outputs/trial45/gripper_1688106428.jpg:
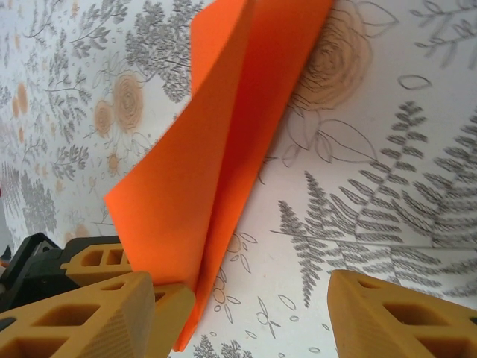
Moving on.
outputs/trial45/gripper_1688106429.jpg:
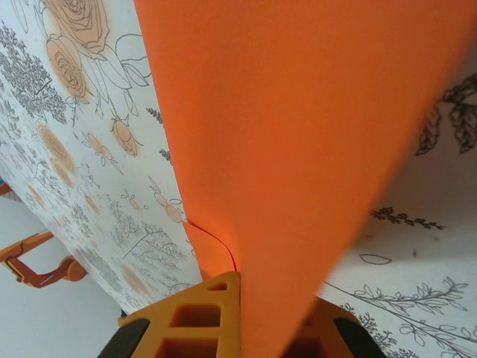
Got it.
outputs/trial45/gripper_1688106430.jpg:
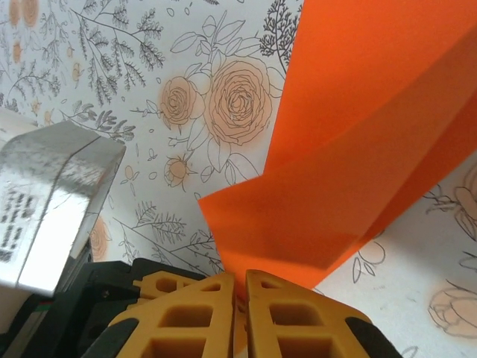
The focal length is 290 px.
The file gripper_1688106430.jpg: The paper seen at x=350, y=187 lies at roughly 11 cm from the camera.
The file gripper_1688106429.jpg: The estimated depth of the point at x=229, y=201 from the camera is 10 cm.
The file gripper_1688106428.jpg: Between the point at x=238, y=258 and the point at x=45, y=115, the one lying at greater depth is the point at x=45, y=115.
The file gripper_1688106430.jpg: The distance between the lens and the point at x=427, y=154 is 9 cm.
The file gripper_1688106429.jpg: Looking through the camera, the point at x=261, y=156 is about 8 cm away.
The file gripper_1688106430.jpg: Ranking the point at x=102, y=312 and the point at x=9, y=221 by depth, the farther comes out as the point at x=102, y=312.
